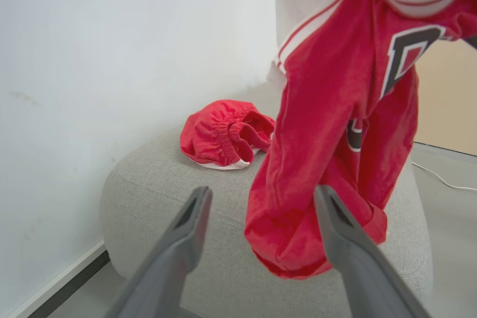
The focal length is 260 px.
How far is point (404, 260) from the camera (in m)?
0.324
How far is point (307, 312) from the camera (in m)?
0.334
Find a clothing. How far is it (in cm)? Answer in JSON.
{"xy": [227, 131], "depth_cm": 38.9}
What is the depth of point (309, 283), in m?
0.324
